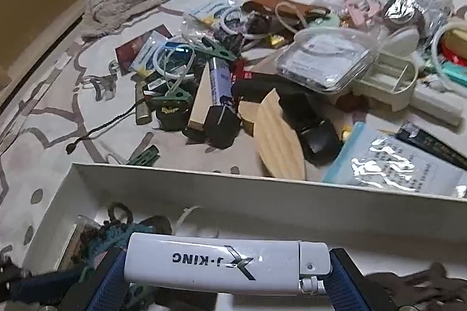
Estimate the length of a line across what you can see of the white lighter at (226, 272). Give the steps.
True size ≈ 2.0 cm
Edges: (226, 293), (228, 239)
Apparent size = √((228 − 226)² + (293 − 239)²) = 54 px
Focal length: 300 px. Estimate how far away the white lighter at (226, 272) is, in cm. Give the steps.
Distance from the camera = focal length × true size / apparent size = 300 × 2.0 / 54 = 11.1 cm
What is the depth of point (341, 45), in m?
0.231
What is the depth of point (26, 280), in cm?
15.3
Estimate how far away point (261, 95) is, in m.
0.261
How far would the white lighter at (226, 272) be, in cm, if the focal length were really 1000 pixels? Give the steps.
Distance from the camera = focal length × true size / apparent size = 1000 × 2.0 / 54 = 37.0 cm
